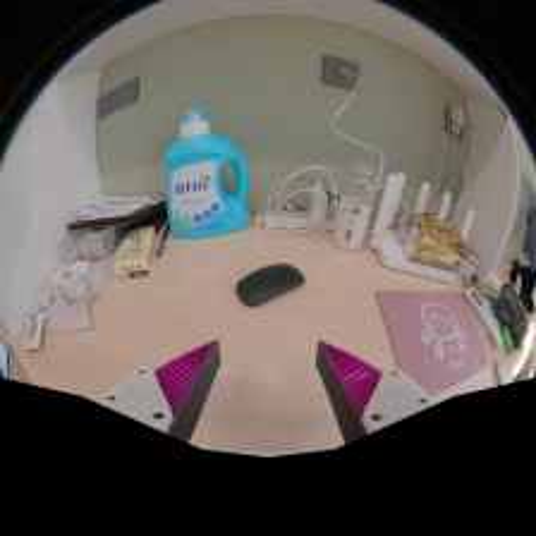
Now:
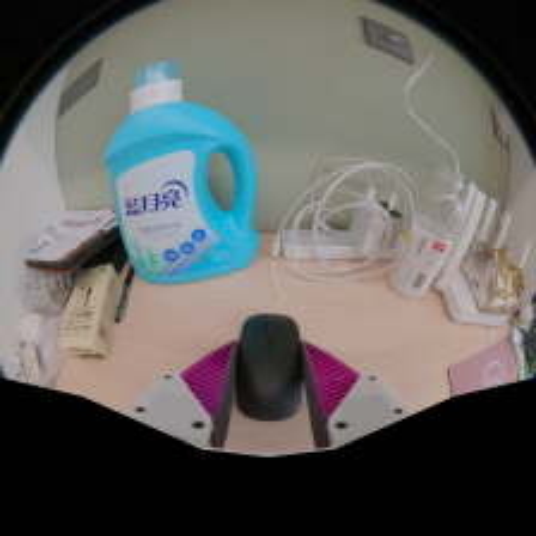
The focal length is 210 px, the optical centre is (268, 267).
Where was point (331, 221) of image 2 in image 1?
[294, 204]
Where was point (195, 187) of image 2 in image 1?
[215, 181]
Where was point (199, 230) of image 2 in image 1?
[216, 204]
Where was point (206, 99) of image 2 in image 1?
[219, 128]
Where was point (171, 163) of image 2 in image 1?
[203, 167]
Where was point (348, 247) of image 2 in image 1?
[304, 219]
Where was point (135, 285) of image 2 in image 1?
[169, 239]
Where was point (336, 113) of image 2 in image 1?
[297, 137]
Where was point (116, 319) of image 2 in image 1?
[157, 255]
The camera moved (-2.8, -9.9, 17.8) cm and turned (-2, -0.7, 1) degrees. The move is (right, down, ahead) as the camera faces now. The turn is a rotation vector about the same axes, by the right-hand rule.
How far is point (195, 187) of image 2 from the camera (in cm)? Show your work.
In image 1: (215, 181)
Lens distortion: too large to triangulate
Estimated depth ≈ 18.9 cm
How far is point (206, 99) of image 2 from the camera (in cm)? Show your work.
In image 1: (219, 128)
Lens distortion: too large to triangulate
Estimated depth ≈ 20.8 cm
